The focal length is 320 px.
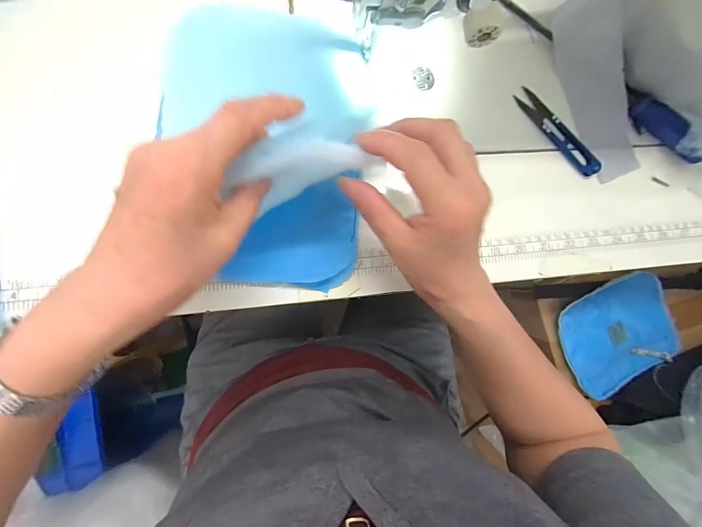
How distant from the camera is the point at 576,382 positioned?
1.799 ft

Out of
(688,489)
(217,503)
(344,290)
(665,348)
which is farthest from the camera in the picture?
(665,348)

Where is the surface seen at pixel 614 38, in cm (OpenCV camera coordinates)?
(24.0, -20.5, 29.4)

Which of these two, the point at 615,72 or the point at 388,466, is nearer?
the point at 388,466

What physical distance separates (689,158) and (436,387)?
35.2 centimetres

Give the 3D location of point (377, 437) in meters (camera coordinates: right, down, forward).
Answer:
(0.019, 0.123, 0.227)

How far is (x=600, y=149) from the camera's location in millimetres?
326

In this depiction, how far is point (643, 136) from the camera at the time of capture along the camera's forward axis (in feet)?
1.039

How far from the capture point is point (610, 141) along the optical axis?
0.321 meters

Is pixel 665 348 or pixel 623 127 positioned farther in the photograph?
pixel 665 348

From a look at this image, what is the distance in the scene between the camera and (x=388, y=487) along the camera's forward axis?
19.4 centimetres

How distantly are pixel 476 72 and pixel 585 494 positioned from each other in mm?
351

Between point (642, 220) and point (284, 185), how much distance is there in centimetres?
34.7

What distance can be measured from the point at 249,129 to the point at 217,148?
18 mm

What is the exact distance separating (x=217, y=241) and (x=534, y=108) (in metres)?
0.314

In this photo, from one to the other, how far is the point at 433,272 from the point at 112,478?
542mm

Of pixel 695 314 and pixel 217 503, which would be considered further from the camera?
pixel 695 314

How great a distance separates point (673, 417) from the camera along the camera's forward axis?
511mm

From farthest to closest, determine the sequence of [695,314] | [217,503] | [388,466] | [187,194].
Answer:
1. [695,314]
2. [388,466]
3. [217,503]
4. [187,194]

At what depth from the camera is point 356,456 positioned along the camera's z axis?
0.214m

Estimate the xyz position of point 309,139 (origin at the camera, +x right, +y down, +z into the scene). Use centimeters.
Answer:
(-2.2, -6.7, 17.5)

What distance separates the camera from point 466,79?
1.005ft

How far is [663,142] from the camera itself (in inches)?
12.25
